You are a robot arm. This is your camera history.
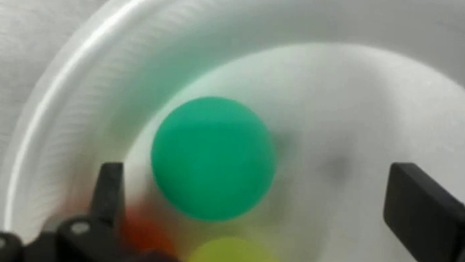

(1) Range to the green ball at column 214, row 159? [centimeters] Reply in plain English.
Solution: Its depth is about 17.0 centimetres.
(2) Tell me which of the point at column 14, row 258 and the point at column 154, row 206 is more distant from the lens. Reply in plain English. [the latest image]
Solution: My answer is the point at column 154, row 206.
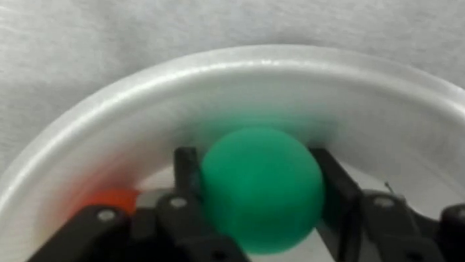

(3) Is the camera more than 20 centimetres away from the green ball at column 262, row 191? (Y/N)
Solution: N
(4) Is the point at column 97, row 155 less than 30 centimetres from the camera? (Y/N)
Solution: Y
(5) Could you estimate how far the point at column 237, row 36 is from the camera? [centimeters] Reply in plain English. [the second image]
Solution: Looks like 16.9 centimetres.
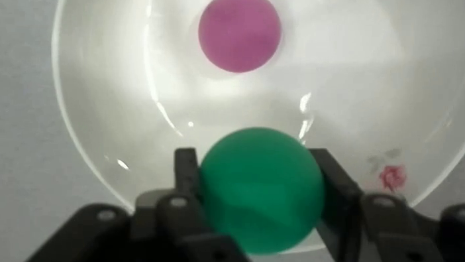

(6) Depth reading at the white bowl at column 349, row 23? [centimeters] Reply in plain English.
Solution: Close to 25.0 centimetres.
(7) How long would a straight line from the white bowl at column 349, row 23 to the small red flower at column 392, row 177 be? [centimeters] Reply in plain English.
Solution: approx 7.7 centimetres
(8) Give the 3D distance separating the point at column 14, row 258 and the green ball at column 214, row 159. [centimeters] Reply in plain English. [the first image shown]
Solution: Looks like 8.3 centimetres.
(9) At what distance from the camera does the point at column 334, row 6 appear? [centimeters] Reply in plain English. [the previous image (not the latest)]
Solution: Depth: 16.8 centimetres.
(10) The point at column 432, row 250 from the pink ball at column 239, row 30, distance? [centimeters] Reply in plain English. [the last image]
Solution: Straight line: 14.6 centimetres.
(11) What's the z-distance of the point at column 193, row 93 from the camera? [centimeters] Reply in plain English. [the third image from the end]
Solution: The point at column 193, row 93 sits about 17.0 centimetres away.
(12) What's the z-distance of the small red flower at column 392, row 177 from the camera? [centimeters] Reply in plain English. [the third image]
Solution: Somewhere near 23.5 centimetres.
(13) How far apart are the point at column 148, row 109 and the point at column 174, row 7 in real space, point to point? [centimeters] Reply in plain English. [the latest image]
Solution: Close to 5.4 centimetres.
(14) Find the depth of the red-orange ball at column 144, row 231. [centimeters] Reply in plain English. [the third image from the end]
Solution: Looks like 18.0 centimetres.
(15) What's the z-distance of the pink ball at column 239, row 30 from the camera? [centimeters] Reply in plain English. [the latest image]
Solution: I'd estimate 22.8 centimetres.
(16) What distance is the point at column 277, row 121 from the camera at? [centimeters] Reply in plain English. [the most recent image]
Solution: Estimated at 27.0 centimetres.
